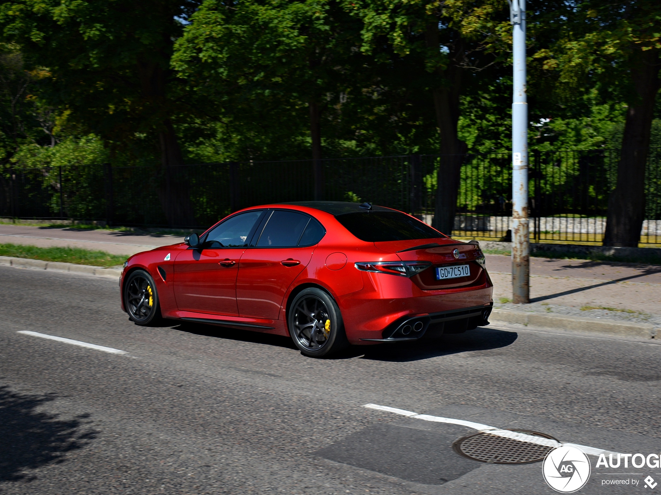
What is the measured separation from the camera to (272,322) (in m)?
7.34

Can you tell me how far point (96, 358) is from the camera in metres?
7.10

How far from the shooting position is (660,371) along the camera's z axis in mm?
6404

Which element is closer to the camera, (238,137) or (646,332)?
(646,332)

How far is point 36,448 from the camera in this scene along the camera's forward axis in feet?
15.2

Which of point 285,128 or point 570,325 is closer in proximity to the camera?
point 570,325

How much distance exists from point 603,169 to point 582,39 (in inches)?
162

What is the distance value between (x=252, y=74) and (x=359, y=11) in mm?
4686

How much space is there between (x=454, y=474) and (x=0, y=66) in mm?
35037

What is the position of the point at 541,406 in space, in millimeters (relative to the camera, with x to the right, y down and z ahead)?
(1614, 1216, 5314)

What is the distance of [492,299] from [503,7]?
31.5 feet

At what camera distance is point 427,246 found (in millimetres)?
6889

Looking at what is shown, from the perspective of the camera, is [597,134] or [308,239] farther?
[597,134]

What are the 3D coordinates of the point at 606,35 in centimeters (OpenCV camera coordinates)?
(468, -359, 1177)

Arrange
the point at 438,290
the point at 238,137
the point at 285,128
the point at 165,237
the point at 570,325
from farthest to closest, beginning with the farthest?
the point at 238,137
the point at 285,128
the point at 165,237
the point at 570,325
the point at 438,290

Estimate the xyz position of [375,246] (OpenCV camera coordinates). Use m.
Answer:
(0.43, -0.01, 6.76)

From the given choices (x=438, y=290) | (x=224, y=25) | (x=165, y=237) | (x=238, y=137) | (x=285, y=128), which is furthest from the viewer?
(x=238, y=137)

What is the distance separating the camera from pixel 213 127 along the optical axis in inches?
1152

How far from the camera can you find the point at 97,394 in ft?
19.1

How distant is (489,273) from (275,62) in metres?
8.37

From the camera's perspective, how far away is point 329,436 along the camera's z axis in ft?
15.5

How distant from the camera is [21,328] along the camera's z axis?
8.79 m

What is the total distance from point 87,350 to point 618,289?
769 centimetres
